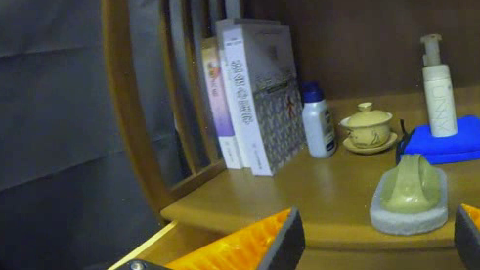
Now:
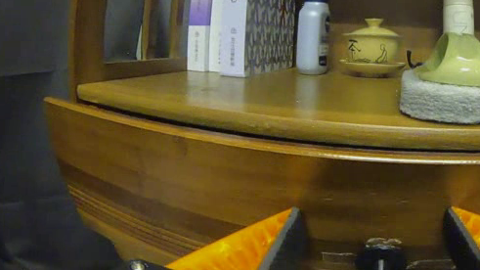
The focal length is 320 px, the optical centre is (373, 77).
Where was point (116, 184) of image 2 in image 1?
out of view
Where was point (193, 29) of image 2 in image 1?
[222, 140]
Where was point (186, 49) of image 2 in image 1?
[222, 154]
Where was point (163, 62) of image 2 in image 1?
[209, 169]
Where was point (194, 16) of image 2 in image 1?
[220, 129]
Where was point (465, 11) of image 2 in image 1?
[443, 85]
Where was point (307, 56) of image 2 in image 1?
[316, 147]
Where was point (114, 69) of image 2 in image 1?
[179, 191]
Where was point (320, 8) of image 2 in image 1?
[318, 107]
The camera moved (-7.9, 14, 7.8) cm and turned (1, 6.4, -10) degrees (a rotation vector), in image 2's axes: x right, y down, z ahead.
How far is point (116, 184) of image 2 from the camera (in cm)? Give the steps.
Match in image 1: out of view, so can't triangulate
Estimated depth ≈ 15.9 cm
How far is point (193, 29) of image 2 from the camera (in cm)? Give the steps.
Match in image 1: (222, 140)
Lens distortion: too large to triangulate
Estimated depth ≈ 35.3 cm
